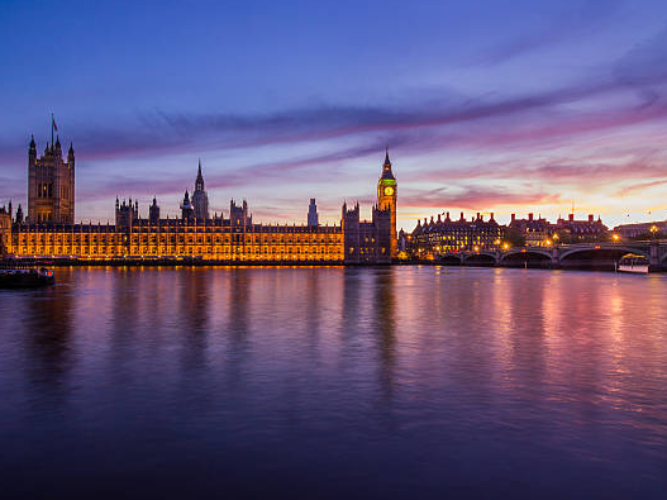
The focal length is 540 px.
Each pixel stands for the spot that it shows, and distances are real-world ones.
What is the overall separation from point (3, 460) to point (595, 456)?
9616 millimetres

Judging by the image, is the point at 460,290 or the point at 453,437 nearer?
the point at 453,437

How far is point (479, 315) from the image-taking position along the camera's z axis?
101 feet

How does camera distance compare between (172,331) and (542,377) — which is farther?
(172,331)

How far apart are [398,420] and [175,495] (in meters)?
4.79

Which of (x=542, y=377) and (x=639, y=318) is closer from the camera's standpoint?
(x=542, y=377)

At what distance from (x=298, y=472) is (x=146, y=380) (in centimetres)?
763

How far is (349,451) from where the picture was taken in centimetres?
902

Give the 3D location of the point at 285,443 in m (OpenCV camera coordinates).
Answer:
(-0.84, 3.39, 9.37)

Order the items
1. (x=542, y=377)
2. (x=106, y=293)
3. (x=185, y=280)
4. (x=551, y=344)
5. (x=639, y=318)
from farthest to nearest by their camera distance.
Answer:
(x=185, y=280) → (x=106, y=293) → (x=639, y=318) → (x=551, y=344) → (x=542, y=377)

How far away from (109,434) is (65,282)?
209 ft

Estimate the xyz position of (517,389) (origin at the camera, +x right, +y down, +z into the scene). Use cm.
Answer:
(454, 345, 1332)

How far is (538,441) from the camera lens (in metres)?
9.50

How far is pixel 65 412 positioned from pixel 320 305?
1010 inches

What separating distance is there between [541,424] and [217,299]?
3321 centimetres

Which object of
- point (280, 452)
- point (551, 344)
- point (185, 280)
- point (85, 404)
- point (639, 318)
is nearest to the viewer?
point (280, 452)

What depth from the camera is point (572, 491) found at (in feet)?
24.8

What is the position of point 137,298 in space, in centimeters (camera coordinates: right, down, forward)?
(-1528, 376, 4179)

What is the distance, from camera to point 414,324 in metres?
26.8

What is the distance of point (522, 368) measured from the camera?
15.8m

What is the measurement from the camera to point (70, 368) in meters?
15.8

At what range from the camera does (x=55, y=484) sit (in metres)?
7.78

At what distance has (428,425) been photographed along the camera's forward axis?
10404 mm
